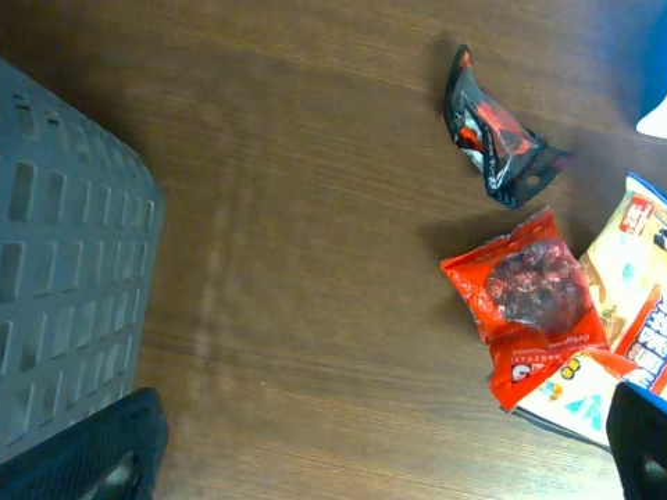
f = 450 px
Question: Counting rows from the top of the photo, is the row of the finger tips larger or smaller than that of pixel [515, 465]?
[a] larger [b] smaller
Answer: b

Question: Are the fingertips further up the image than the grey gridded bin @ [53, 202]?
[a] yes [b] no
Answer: b

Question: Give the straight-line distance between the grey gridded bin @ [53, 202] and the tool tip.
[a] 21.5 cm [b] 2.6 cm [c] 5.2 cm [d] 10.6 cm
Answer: a

